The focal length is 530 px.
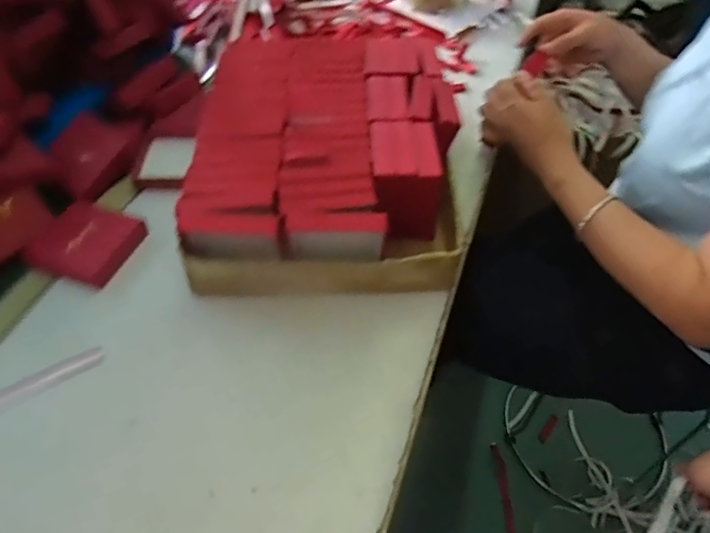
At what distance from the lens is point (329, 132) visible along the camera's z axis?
571 mm

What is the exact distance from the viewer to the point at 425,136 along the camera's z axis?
562mm

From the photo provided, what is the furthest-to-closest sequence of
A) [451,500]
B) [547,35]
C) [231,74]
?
1. [451,500]
2. [547,35]
3. [231,74]

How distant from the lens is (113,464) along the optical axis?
448 mm

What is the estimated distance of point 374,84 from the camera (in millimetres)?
635

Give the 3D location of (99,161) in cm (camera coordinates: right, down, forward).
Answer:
(-31.1, -12.8, 64.9)

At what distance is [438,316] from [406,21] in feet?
2.10

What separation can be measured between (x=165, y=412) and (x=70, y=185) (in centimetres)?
31.7

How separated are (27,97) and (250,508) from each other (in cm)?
57.6

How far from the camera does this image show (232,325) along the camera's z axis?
0.50 m

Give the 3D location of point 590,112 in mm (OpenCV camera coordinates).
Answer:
(511, -333, 1156)

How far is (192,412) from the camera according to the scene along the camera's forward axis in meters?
0.46

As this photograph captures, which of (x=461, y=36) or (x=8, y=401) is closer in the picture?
(x=8, y=401)

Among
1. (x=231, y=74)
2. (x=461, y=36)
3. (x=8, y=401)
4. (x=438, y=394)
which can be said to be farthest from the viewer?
(x=438, y=394)

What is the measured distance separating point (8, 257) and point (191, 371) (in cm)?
27.6

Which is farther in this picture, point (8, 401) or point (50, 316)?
point (50, 316)

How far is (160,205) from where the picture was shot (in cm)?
62.4

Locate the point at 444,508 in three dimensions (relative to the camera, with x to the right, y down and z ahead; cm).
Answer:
(18.4, 49.9, 109.9)

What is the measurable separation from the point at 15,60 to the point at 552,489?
1254 millimetres

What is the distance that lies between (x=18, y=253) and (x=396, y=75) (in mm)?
476

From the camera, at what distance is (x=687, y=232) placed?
0.58 m

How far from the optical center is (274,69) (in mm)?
652

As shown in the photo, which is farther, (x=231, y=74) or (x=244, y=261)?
(x=231, y=74)
